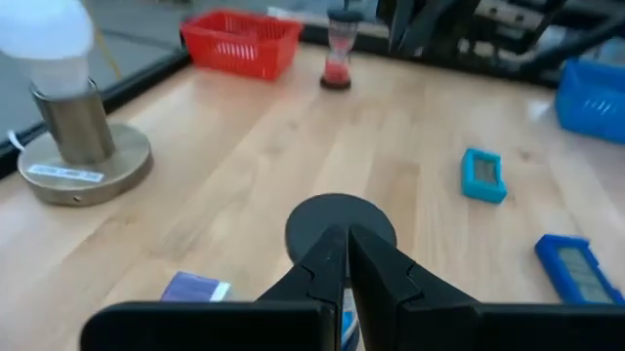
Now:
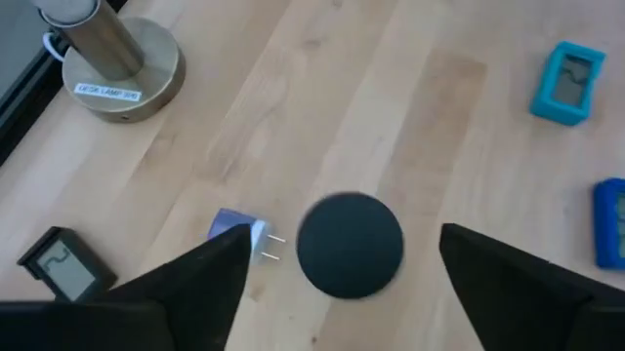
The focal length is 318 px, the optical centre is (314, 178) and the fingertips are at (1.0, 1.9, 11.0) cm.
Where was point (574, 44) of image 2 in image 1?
[478, 149]
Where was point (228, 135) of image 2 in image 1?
[189, 216]
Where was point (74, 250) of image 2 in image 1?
out of view
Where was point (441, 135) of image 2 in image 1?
[396, 213]
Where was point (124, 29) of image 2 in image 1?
[104, 120]
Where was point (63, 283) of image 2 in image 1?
out of view
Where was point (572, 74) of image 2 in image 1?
[483, 168]
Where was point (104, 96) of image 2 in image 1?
[60, 176]
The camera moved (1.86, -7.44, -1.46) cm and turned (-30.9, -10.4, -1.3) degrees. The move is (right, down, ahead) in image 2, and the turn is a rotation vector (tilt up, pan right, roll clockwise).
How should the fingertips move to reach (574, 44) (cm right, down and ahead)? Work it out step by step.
Match in image 1: (478, 149)
Lens distortion: small
Without the rotation = (478, 149) rotated by (30.9, 10.4, 1.3) degrees = (620, -69)
Disparity in y = -69 - 44 = -113 px
Pixels from centre = -69 - 178 = -247 px
Depth = (focal length * move down - pixels from centre * move ahead) / disparity = (318 * (-7.44) - (-247) * (-1.46)) / (-113) = (-2365.92 - 360.62) / (-113) = -2726.54 / (-113) = 24.1 cm
Right of the camera ≈ 20.0 cm
Down from the camera ≈ -10.4 cm
From the fingertips = (right, down, depth) - fingertips = (20.0, -10.4, 24.1) - (1.0, 1.9, 11.0) = (19.0, -12.3, 13.1) cm
Between the fingers? no
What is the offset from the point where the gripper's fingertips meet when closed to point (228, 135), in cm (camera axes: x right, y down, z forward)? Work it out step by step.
Match in image 1: (189, 216)
Lens distortion: small
Without the rotation = (189, 216) rotated by (30.9, 10.4, 1.3) degrees = (246, 36)
Disparity in y = 36 - 135 = -99 px
Pixels from centre = 36 - 178 = -142 px
Depth = (focal length * move down - pixels from centre * move ahead) / disparity = (318 * (-7.44) - (-142) * (-1.46)) / (-99) = (-2365.92 - 207.32) / (-99) = -2573.24 / (-99) = 26.0 cm
Right of the camera ≈ -7.2 cm
Down from the camera ≈ -3.6 cm
From the fingertips = (right, down, depth) - fingertips = (-7.2, -3.6, 26.0) - (1.0, 1.9, 11.0) = (-8.2, -5.5, 15.0) cm
Between the fingers? no
